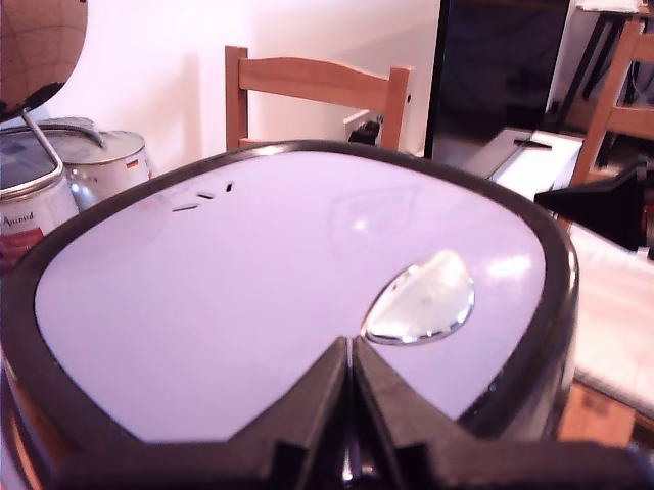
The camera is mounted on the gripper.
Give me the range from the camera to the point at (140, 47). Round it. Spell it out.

Seventy centimetres.

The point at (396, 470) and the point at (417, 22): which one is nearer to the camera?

The point at (396, 470).

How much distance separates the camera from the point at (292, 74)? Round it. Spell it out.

Seventy centimetres.

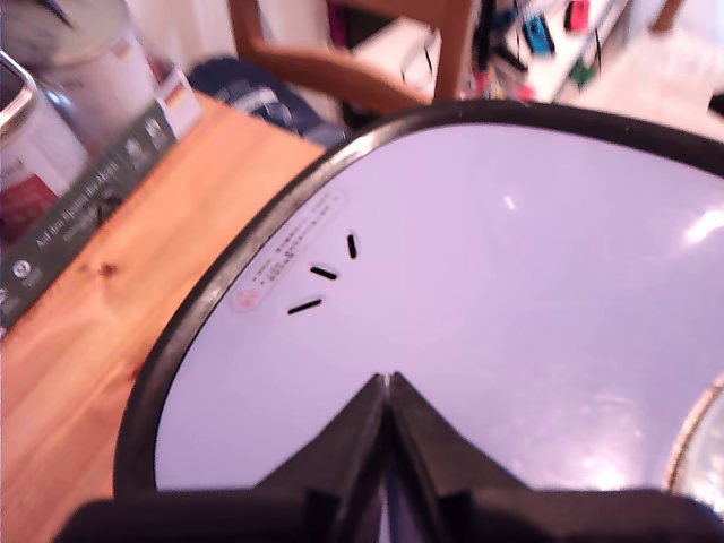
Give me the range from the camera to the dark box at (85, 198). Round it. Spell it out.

Forty-two centimetres.

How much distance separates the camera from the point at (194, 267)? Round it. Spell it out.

Forty-three centimetres.

